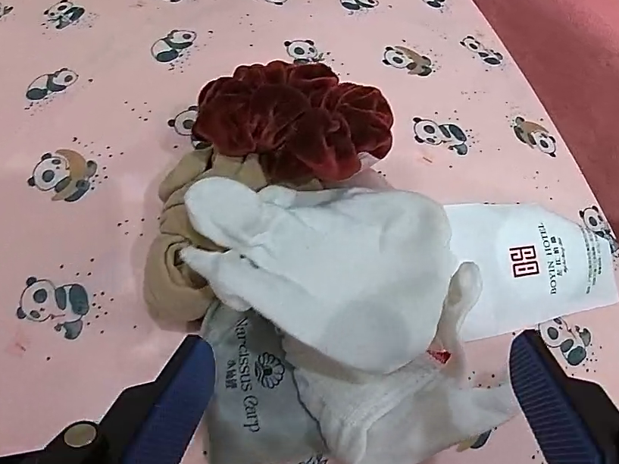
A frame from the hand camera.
The position of the grey pouch located at column 258, row 424, relative to the beige rag located at column 178, row 293 in the camera's left/right, up/down and forward/back directions, is 2.3 centimetres to the right, 5.3 centimetres down and 1.4 centimetres forward.
direction to move the white cloth glove located at column 351, row 273 to reach the beige rag located at column 178, row 293, left or right: left
The answer for where the grey pouch located at column 258, row 424 is vertically in the image relative to the white cloth glove located at column 351, row 273 is down.
In the image, the beige rag located at column 178, row 293 is, relative to the dark red scrunchie located at column 308, row 126, on the left.
Vertical direction of the dark red scrunchie located at column 308, row 126 from the grey pouch located at column 258, row 424 in the frame: up
